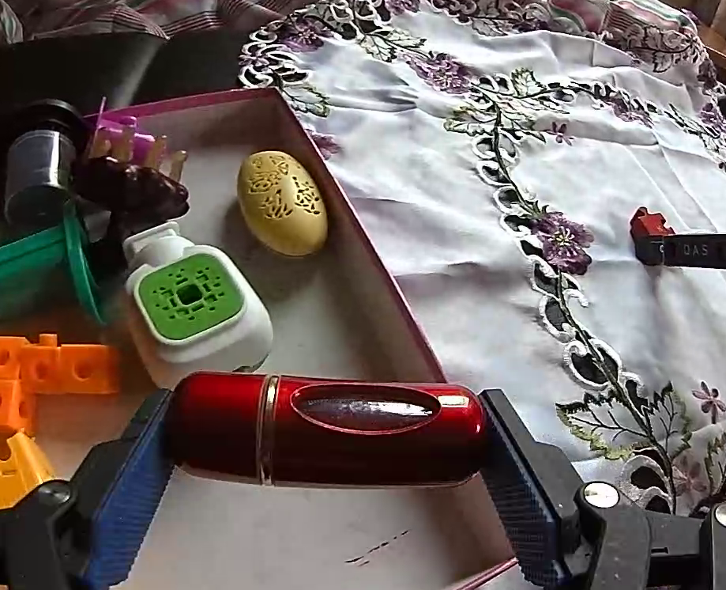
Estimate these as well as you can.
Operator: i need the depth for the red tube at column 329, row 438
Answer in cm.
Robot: I'd estimate 9.8 cm.
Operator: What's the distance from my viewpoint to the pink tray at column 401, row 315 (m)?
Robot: Close to 0.206 m.
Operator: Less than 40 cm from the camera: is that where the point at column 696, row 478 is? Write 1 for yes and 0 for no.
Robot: 1
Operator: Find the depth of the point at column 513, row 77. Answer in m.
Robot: Estimated at 0.442 m.
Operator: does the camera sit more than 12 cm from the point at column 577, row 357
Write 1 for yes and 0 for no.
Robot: 1
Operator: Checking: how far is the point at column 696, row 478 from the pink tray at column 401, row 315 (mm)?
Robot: It's about 193 mm.
